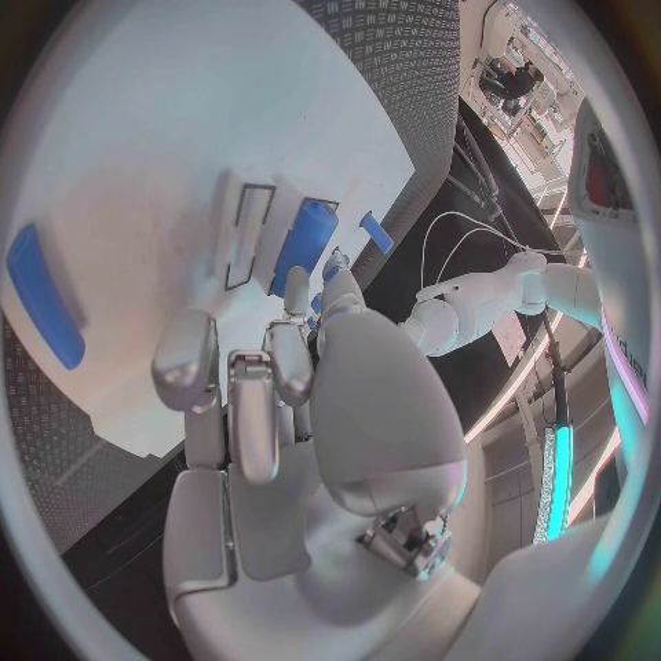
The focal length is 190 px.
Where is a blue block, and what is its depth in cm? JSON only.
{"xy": [303, 241], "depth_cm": 10.9}
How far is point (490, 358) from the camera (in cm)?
84.9
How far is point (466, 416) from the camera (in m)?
0.922
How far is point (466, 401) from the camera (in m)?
0.915
